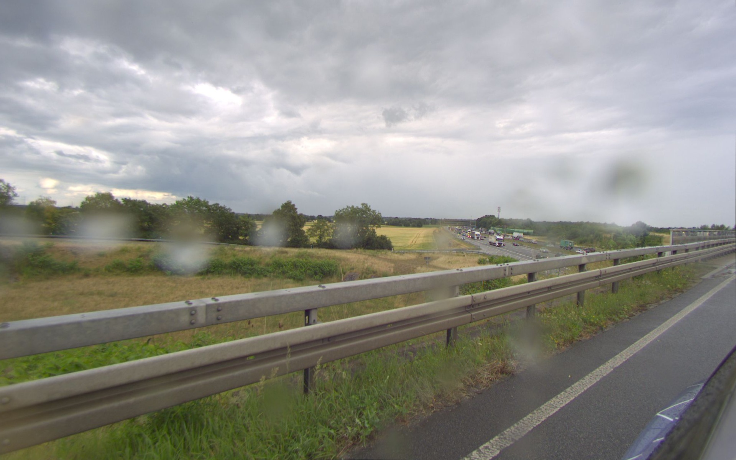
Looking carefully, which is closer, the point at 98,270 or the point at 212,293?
the point at 212,293

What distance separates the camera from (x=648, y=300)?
7567mm

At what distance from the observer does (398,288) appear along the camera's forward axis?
6473 centimetres

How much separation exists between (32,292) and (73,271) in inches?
637

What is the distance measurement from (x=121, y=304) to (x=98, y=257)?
111 ft

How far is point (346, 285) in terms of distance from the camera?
7063cm

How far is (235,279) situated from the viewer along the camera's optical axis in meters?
74.1

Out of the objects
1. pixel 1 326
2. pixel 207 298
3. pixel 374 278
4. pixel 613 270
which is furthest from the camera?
pixel 374 278

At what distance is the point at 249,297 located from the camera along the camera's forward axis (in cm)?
5829

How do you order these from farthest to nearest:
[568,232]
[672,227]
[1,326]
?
[1,326], [672,227], [568,232]

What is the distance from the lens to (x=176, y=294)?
58.6 metres

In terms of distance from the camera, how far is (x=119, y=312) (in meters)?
47.2

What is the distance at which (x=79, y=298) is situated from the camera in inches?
2143

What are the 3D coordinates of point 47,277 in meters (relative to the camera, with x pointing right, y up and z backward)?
(-56.16, -8.90, -67.66)

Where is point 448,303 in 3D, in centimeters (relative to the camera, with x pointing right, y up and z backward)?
(1225, -1064, -5447)

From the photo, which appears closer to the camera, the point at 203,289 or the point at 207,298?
the point at 207,298

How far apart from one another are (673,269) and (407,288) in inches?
2132

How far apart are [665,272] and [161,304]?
2192 inches

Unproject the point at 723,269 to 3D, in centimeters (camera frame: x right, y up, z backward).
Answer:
(1239, -145, -1308)

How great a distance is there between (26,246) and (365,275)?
6338cm

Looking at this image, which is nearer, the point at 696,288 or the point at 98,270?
the point at 696,288

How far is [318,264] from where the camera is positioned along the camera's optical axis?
257 feet

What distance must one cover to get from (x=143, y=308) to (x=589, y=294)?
5432 cm
